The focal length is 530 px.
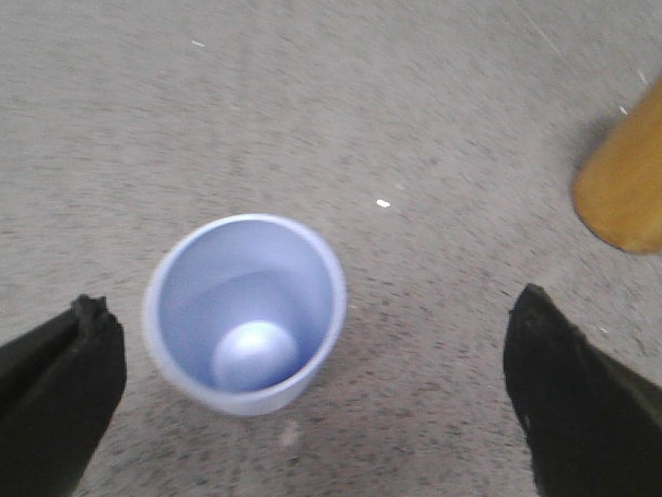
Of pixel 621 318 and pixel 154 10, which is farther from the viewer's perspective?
pixel 154 10

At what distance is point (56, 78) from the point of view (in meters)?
0.396

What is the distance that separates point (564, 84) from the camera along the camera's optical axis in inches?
16.93

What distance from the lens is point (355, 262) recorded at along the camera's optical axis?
1.133 ft

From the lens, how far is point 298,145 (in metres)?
0.384

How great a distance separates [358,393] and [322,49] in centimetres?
27.3

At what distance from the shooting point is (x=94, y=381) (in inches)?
3.46

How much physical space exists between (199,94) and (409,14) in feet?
0.643

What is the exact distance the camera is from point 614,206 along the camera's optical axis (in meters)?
0.339

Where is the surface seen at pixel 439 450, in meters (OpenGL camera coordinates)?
(0.059, -0.110, -0.299)

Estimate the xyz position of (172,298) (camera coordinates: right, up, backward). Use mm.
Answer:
(-70, -22, -236)

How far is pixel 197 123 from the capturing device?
1.267 ft

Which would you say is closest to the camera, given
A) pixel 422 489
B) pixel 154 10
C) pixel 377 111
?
pixel 422 489

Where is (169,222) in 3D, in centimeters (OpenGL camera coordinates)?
(-10.5, 1.7, -34.9)

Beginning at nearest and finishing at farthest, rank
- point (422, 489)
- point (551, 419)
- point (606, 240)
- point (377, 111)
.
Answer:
point (551, 419) < point (422, 489) < point (606, 240) < point (377, 111)

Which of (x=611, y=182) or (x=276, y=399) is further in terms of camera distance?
(x=611, y=182)

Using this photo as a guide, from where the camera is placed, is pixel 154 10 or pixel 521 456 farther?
pixel 154 10

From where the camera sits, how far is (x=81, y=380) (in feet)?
0.276

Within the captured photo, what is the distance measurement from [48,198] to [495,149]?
0.311 meters

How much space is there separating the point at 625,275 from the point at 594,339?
0.052 m

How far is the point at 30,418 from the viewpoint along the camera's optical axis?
0.073m

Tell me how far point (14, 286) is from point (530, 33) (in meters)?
0.436
